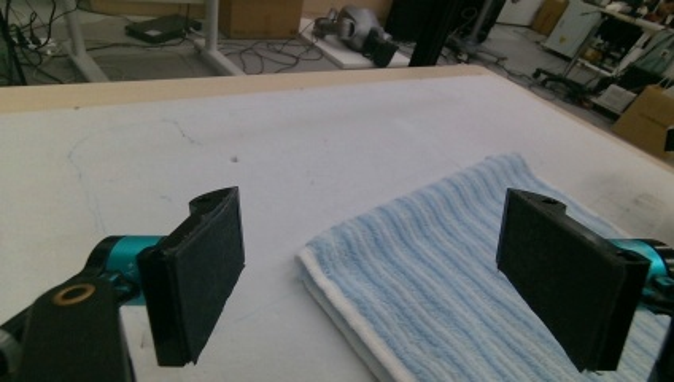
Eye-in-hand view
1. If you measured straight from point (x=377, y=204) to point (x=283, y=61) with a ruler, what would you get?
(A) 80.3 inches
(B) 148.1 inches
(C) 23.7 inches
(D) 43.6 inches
A
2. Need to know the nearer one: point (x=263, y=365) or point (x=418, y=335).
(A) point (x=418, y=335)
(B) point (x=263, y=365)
B
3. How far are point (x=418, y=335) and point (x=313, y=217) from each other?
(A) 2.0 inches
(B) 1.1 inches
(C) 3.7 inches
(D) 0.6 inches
C
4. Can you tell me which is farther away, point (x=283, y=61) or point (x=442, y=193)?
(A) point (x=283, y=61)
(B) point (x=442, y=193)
A
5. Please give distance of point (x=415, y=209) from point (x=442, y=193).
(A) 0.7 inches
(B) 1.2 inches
B
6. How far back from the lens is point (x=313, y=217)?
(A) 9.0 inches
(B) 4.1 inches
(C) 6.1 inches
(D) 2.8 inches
A
